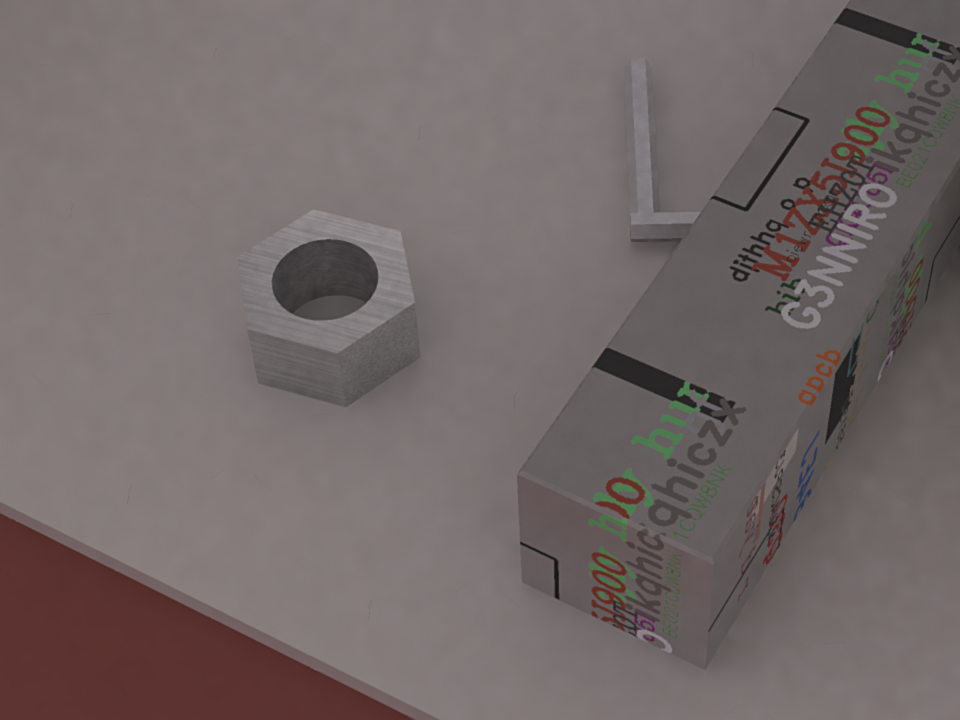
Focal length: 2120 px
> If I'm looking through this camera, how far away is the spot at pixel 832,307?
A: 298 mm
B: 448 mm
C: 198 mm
B
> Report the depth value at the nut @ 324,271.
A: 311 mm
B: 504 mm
B
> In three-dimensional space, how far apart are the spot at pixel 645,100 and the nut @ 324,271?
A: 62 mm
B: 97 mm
B
